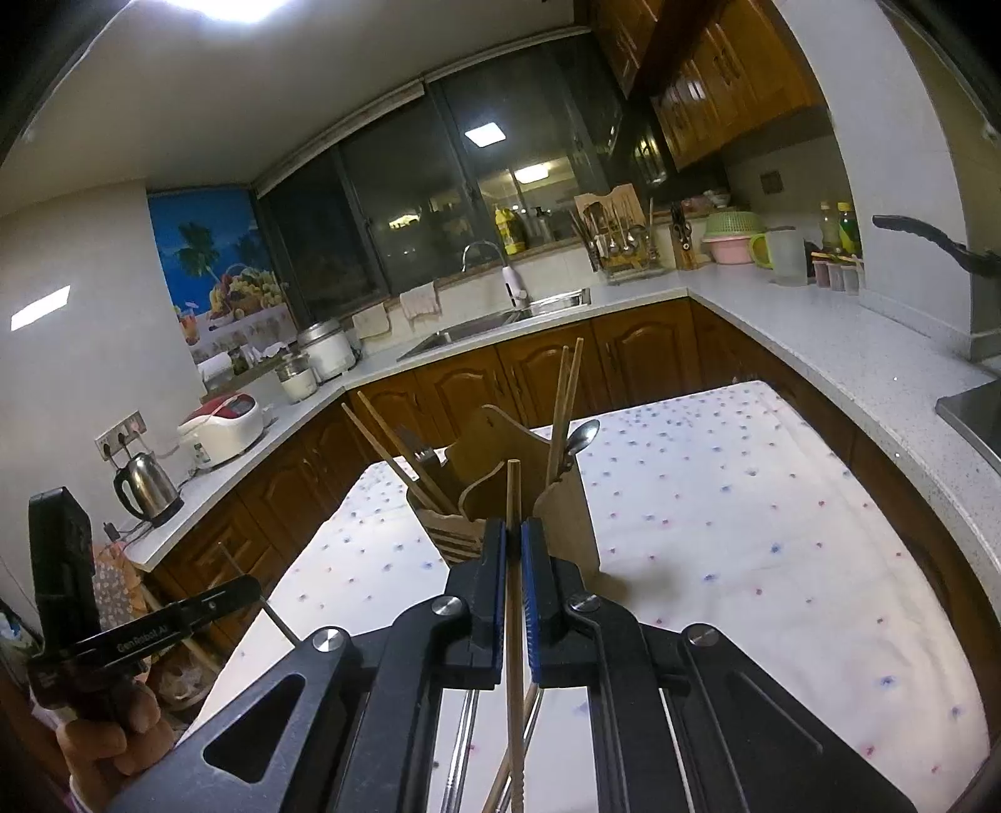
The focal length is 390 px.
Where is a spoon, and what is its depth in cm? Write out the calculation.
Pixel: (585, 433)
Opposite edges: (563, 459), (597, 419)
Apparent span = √((597 − 563)² + (459 − 419)²) = 52 px
Actual span ≈ 3.9 cm
Distance = focal length × actual span ÷ apparent span = 390 × 3.9 ÷ 52 = 29.2 cm
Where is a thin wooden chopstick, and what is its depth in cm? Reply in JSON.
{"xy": [418, 492], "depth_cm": 34.0}
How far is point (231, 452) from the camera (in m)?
1.07
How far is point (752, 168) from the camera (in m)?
1.11
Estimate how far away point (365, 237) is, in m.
1.91
